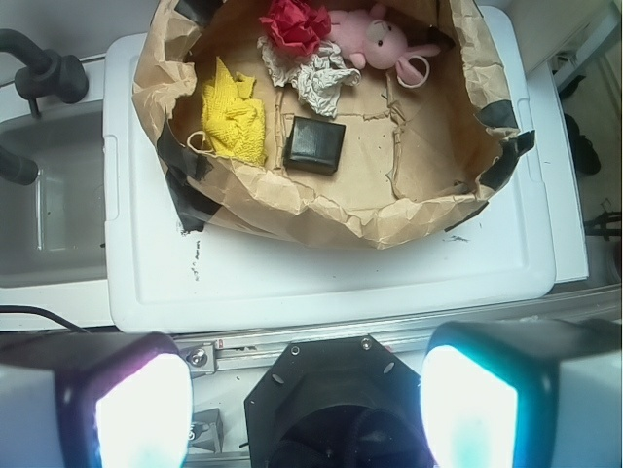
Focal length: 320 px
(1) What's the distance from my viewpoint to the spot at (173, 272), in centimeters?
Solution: 29.0 centimeters
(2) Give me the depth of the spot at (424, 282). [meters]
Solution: 0.283 meters
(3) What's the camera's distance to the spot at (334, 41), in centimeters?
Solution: 28.7 centimeters
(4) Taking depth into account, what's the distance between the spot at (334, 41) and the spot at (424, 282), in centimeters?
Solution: 23.3 centimeters
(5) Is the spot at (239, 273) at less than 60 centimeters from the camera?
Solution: yes
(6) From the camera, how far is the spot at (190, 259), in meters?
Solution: 0.290 meters
